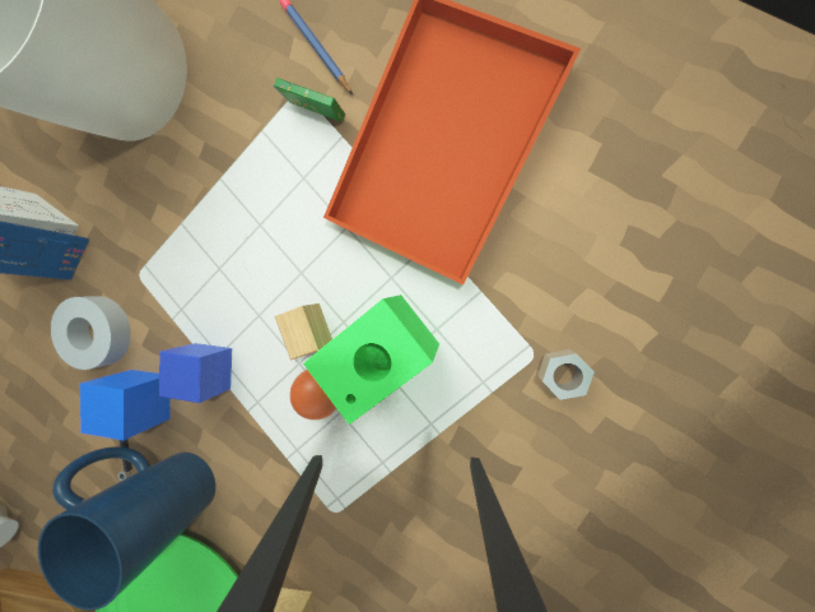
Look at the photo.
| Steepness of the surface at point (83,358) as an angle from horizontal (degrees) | 0 |
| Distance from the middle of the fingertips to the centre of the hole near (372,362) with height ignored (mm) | 43 |
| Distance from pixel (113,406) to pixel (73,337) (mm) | 102 |
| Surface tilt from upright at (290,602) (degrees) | 0 |
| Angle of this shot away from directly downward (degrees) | 11 |
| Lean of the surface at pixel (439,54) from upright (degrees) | 90 |
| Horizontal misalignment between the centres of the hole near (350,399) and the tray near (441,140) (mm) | 193 |
